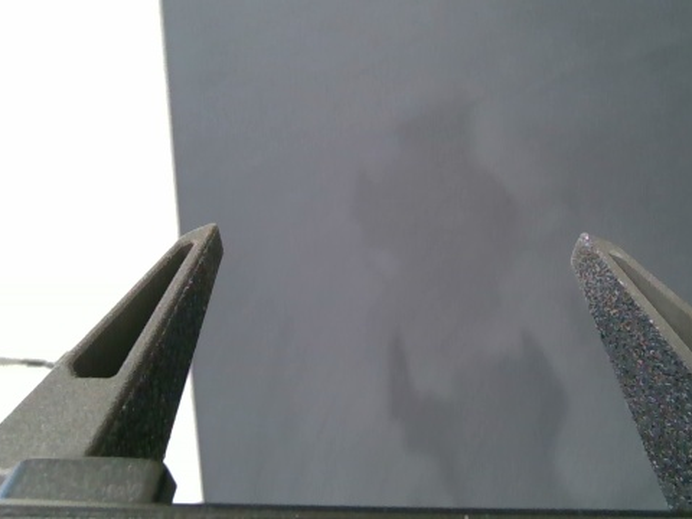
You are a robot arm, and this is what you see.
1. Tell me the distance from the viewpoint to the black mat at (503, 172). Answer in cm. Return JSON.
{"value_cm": 37.3}
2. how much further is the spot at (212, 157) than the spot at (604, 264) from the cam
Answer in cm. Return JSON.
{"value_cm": 34.9}
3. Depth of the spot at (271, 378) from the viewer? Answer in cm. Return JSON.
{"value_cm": 40.4}
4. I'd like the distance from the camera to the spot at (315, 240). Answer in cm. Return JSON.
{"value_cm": 41.2}
